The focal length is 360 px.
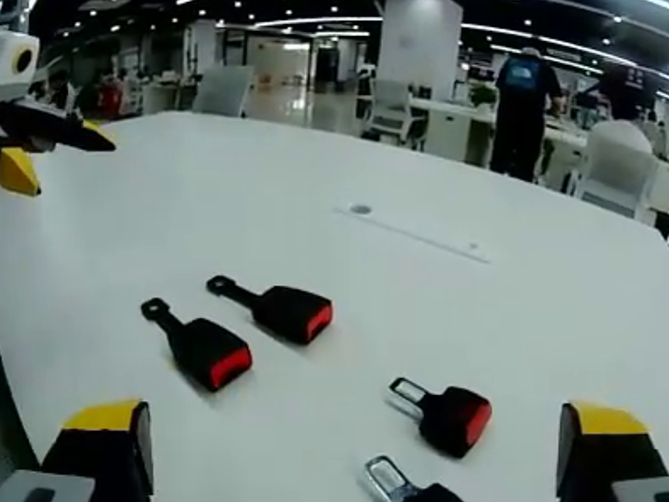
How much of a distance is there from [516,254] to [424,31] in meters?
5.220

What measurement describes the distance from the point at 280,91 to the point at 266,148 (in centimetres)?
549.5

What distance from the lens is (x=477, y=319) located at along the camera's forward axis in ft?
1.362

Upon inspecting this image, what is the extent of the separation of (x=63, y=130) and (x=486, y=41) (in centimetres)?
717.3

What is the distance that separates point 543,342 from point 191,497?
404 mm

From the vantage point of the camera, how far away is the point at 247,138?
127.4cm

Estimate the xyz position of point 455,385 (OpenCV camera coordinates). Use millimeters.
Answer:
(117, 131, 319)

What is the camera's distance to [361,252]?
0.546 metres

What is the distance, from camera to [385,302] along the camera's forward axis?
0.437 metres

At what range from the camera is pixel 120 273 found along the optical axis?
0.438 meters

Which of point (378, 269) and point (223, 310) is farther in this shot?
point (378, 269)

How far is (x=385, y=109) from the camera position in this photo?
3222 millimetres

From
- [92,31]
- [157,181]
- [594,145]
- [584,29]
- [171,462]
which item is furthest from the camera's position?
[92,31]

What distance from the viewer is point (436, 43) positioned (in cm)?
453.6

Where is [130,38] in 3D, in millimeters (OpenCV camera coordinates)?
(-4031, -4168, 5324)

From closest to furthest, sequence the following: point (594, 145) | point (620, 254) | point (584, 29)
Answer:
point (620, 254), point (594, 145), point (584, 29)

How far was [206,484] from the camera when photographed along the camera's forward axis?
210 mm

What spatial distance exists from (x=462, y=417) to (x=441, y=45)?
5.533m

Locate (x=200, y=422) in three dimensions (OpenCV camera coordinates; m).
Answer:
(-0.111, 0.142, 0.258)

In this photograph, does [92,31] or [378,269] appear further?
[92,31]

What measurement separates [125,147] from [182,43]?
5.995 m

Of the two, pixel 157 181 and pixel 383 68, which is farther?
pixel 383 68

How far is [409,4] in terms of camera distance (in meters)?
4.473
